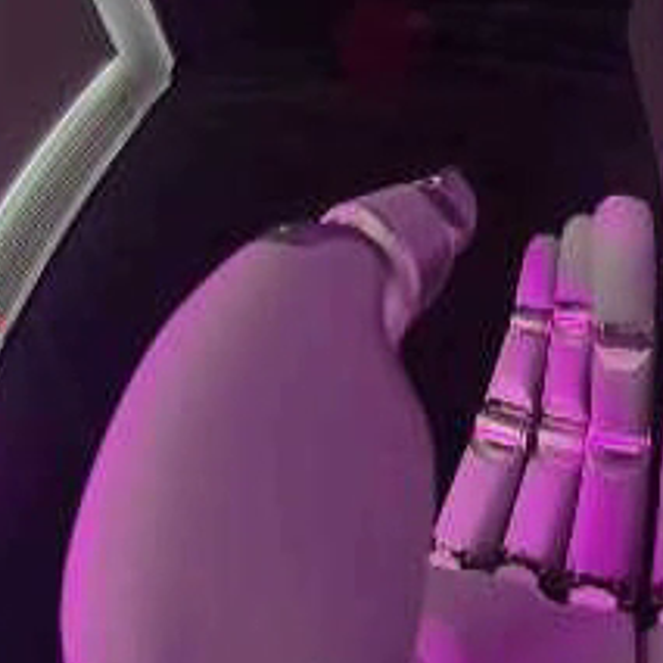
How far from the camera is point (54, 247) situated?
125.9 cm

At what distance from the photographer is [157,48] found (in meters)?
1.226

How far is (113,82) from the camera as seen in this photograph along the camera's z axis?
4.001 feet

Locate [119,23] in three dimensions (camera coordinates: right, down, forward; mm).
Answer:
(-693, -753, 1115)

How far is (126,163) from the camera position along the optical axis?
1.287 m

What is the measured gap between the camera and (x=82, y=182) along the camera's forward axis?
4.185ft

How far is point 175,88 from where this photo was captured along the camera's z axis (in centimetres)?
134.0

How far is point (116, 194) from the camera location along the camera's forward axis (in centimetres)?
124.3

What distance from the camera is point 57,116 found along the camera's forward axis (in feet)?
3.868

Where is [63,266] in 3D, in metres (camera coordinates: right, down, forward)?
(-0.875, -0.161, 1.231)

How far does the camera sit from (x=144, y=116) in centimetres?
135.0
